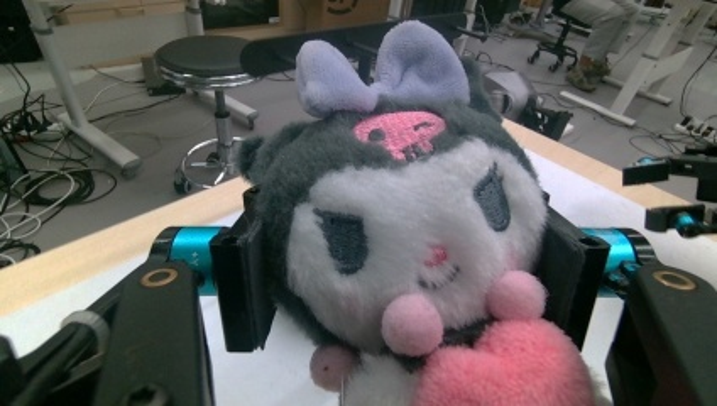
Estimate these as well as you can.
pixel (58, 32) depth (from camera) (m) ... 1.32
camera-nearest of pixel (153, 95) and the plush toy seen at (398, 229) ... plush toy seen at (398, 229)
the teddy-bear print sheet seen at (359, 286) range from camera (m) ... not in frame
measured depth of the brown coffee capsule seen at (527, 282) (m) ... not in the image
